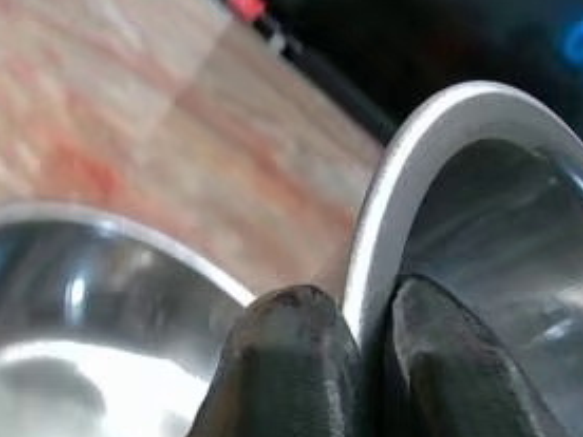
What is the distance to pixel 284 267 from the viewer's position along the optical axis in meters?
0.52

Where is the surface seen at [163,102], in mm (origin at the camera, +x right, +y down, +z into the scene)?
(-92, -82, 609)

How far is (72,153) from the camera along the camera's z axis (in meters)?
0.45

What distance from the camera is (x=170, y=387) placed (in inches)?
12.09

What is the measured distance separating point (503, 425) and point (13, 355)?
0.24 meters

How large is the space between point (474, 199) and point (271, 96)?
0.69 meters

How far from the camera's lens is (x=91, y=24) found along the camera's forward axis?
64.1 cm

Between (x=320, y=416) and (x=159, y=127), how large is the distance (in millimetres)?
513

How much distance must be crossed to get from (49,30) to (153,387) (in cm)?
34.0

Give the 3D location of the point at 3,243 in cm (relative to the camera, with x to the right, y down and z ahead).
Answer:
(-9.2, 0.8, 26.9)

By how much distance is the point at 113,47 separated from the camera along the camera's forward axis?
2.069 feet

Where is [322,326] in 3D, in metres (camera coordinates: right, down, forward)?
(0.003, 0.010, 0.080)

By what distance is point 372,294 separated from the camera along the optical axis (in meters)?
0.09

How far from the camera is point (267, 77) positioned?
88.6 centimetres

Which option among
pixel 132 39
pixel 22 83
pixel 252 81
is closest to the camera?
pixel 22 83

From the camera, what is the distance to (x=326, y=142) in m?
0.84

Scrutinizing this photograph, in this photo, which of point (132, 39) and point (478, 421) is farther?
point (132, 39)

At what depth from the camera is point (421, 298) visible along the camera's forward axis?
9.2 centimetres

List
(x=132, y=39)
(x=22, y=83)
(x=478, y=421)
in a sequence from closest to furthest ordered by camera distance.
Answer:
1. (x=478, y=421)
2. (x=22, y=83)
3. (x=132, y=39)

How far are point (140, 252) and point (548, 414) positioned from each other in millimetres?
255

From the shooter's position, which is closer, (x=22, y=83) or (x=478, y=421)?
(x=478, y=421)

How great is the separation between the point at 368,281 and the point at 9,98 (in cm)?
39.9

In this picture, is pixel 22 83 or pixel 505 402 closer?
pixel 505 402
